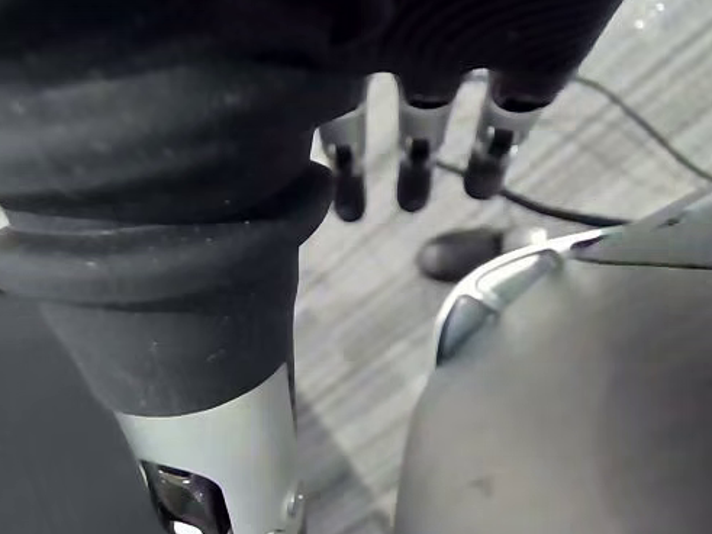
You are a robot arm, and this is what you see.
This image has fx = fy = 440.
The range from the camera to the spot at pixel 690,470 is 63 mm.
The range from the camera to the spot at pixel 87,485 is 377 mm.
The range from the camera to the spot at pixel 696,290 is 92 mm.
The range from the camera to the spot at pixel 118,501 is 387 mm.
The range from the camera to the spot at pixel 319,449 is 662 mm.
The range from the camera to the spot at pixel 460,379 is 116 mm.
